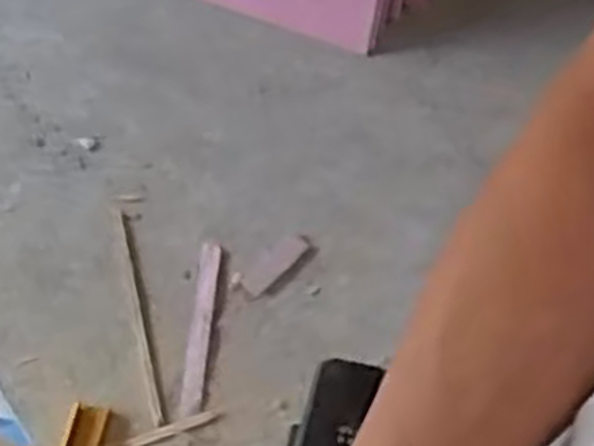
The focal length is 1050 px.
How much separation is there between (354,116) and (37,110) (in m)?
0.500

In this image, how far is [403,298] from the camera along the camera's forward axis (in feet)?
4.789

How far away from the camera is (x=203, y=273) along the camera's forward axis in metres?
1.494

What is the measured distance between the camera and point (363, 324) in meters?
1.455

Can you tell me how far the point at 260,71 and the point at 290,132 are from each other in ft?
0.429

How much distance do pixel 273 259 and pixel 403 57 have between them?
15.51 inches

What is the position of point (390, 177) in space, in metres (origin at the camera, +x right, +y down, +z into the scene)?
(0.138, -0.067, 1.541)

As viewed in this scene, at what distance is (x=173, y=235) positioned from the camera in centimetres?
153.4

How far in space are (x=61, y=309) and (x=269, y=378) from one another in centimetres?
31.7

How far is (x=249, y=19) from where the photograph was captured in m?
1.703

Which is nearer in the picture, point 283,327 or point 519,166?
point 519,166

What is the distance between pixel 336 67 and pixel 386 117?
11.9cm

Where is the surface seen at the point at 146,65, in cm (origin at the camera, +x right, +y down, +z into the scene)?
(-24.4, -25.4, 169.6)

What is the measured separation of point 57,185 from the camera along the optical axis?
5.201 feet

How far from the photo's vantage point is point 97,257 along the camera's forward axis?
5.001 ft

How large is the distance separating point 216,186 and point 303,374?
0.322m

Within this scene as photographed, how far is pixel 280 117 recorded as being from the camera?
1616mm

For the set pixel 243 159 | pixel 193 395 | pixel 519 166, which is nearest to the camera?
pixel 519 166

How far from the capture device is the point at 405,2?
64.43 inches

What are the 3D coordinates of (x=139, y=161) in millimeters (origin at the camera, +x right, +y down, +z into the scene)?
(-241, -95, 1605)

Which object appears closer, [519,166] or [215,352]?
[519,166]

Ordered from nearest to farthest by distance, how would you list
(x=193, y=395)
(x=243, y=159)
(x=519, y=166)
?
(x=519, y=166)
(x=193, y=395)
(x=243, y=159)
